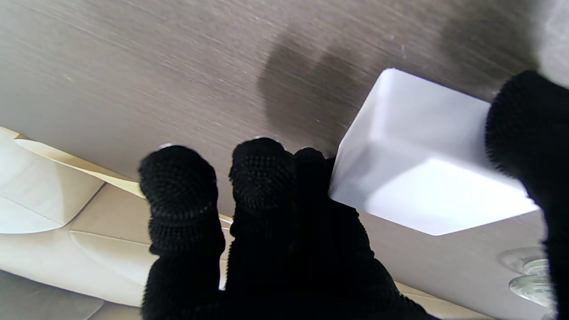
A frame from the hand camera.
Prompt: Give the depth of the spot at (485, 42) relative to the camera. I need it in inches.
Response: 2.6

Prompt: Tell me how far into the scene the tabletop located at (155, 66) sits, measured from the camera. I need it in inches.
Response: 4.6

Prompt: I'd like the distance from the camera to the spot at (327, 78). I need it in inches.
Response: 3.6

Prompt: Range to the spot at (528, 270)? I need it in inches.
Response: 7.0

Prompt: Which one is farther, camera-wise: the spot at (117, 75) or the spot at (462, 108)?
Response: spot at (117, 75)

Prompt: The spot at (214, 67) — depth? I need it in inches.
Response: 4.2

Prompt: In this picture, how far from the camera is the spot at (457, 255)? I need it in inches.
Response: 8.2

